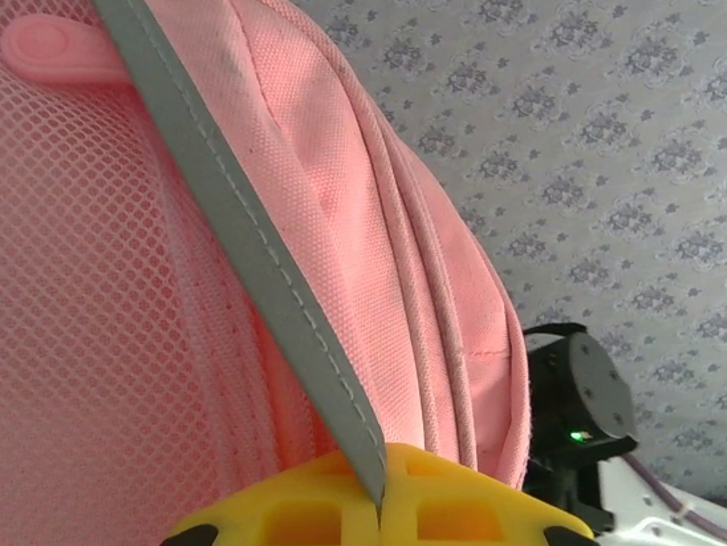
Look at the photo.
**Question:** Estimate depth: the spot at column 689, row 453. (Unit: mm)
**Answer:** Roughly 746 mm

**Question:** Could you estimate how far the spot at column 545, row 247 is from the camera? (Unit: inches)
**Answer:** Roughly 27.2 in

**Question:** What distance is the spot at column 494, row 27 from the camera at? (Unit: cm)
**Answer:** Roughly 60.2 cm

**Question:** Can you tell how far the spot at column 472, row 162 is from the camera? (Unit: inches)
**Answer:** Roughly 26.7 in

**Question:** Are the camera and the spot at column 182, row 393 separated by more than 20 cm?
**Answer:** No

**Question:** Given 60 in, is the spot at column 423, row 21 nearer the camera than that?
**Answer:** Yes

